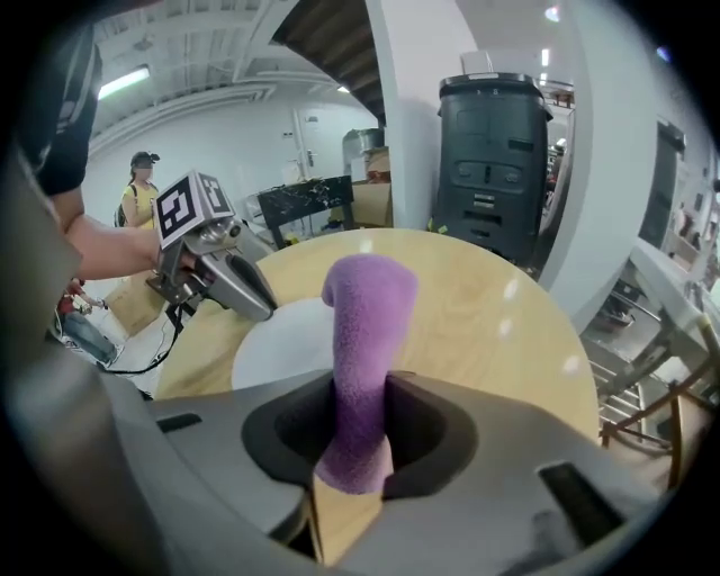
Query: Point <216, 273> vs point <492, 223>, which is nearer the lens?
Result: point <216, 273>
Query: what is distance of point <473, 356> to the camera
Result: 14.0 centimetres
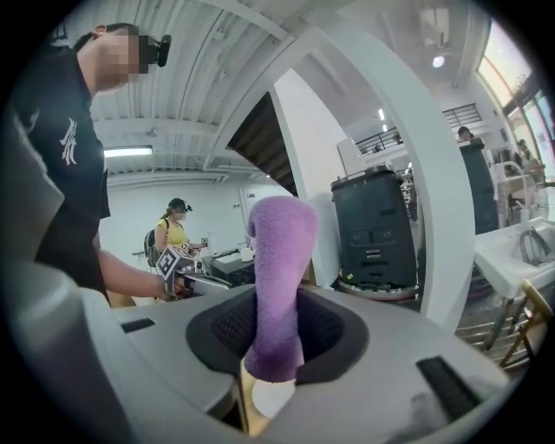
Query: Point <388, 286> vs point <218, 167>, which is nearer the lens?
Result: point <388, 286>
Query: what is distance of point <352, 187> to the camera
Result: 87.0 centimetres
